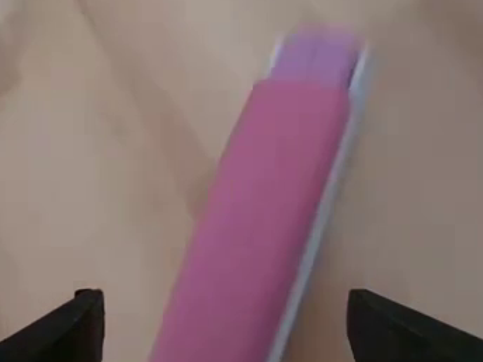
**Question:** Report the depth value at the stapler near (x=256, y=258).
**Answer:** 13.0 cm

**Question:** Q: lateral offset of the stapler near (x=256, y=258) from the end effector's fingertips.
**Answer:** 0.9 cm to the right

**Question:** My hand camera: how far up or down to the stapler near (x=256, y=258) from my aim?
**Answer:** 0.4 cm up

